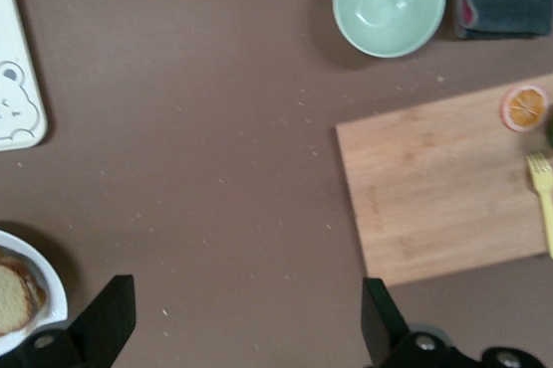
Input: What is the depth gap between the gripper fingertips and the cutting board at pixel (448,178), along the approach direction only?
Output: approximately 33.6 cm
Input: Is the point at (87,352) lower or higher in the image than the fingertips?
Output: lower
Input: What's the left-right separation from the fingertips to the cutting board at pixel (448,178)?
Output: 23.8 cm right
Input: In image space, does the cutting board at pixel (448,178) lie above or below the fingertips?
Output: above
